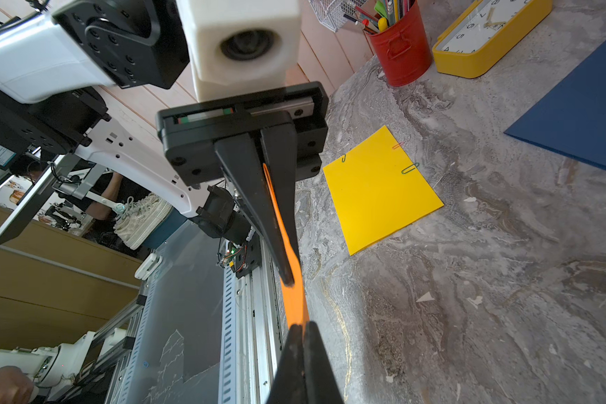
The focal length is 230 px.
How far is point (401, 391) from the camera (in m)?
0.254
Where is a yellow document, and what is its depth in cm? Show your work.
Location: (382, 193)
Opposite edges: (335, 208), (417, 164)
Size in pixels = √((417 − 335)² + (208 − 164)²) = 93 px
Physical size ≈ 15.5 cm
Depth = focal length × physical size ÷ size in pixels = 230 × 15.5 ÷ 93 = 38.3 cm
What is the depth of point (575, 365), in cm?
19.3
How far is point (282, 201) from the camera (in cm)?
12.4
